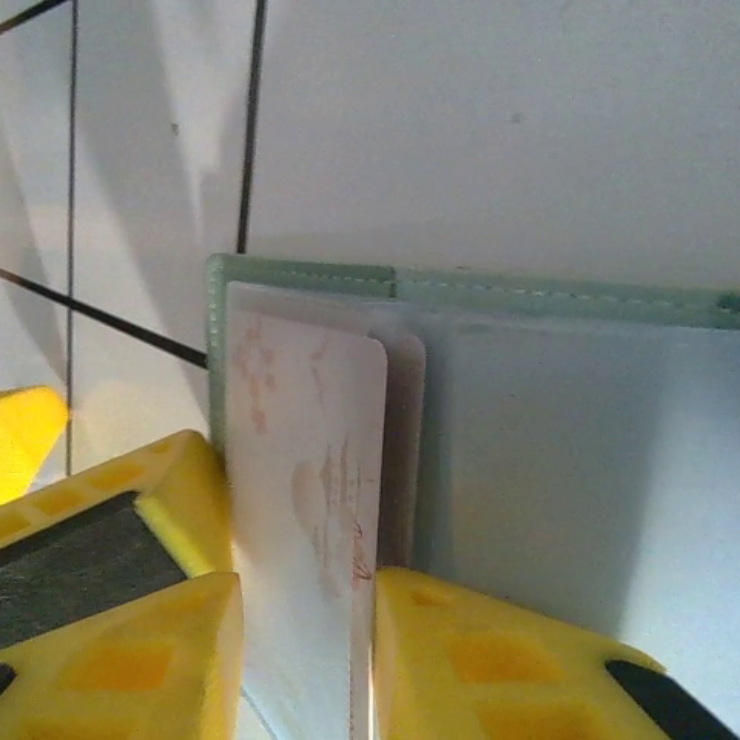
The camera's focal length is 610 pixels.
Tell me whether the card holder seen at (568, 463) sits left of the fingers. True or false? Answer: false
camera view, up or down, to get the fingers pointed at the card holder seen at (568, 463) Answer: up
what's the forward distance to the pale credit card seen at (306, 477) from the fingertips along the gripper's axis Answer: 2.7 centimetres
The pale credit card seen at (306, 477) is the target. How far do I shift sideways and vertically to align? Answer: 0.1 centimetres to the right; 0.4 centimetres up
